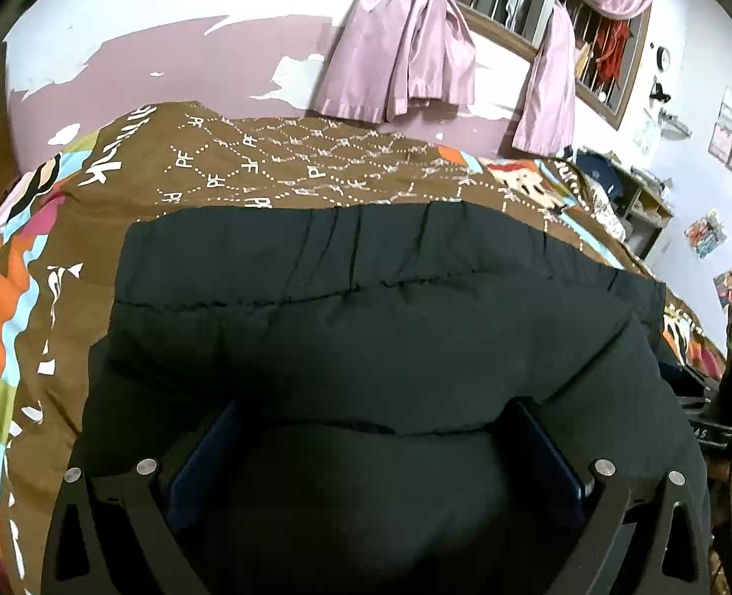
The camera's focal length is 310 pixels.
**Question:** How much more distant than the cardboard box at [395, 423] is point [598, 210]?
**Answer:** This photo doesn't show any cardboard box.

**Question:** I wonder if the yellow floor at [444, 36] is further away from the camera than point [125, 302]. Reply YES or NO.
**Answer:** I don't see the yellow floor anywhere in the frame.

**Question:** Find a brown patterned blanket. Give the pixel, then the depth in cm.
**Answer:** [282, 164], 43.7 cm

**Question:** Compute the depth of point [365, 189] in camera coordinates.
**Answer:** The depth is 41.6 cm.

